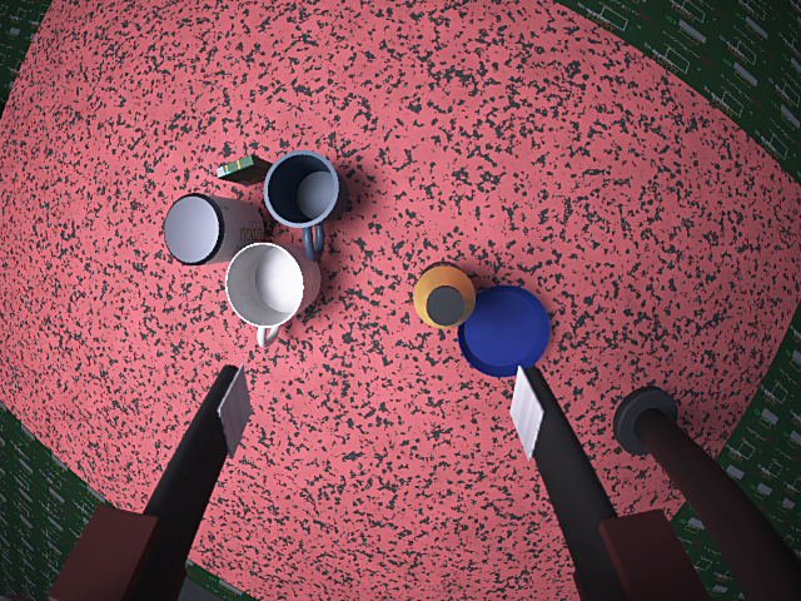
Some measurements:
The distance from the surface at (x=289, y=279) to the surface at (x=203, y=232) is 13cm.
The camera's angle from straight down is 9 degrees.
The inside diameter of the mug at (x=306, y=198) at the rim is 7cm.
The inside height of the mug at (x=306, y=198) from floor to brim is 8cm.
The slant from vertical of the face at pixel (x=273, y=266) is 90 degrees.
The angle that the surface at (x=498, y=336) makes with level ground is 0 degrees.
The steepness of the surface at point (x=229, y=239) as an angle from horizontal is 90 degrees.
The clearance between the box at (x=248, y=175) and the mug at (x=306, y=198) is 2cm.
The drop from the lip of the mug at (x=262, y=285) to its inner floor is 7cm.
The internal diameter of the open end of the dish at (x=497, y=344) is 10cm.
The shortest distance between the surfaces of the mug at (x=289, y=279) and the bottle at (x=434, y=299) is 11cm.
